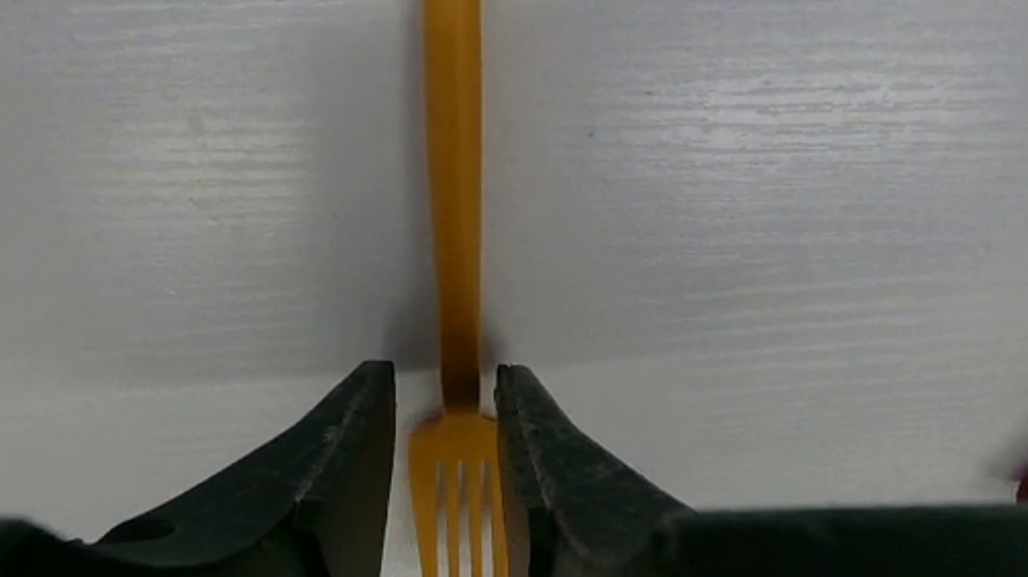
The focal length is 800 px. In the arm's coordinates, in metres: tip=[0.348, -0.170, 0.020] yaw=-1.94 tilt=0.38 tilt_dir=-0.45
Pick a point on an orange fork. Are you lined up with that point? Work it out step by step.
Orange fork: pixel (453, 447)
Going straight down, the gripper lands at: (443, 370)
Offset right in the image: about 0.001 m
Offset up in the image: about -0.019 m
Image right, in the arm's axes = (cos(yaw), sin(yaw)) = (cos(-1.94), sin(-1.94)) = (-0.361, -0.933)
Image up, in the arm's axes = (-sin(yaw), cos(yaw)) = (0.933, -0.361)
Move = offset right * image right + offset up * image up = 0.001 * (-0.361, -0.933) + (-0.019) * (0.933, -0.361) = (-0.018, 0.006) m
New position = tip + move = (0.348, -0.170) + (-0.018, 0.006) = (0.330, -0.164) m
Length of the move = sqrt((-0.018)^2 + 0.006^2) = 0.019 m
Lined up (within 0.02 m)? 0.019 < 0.02, so yes
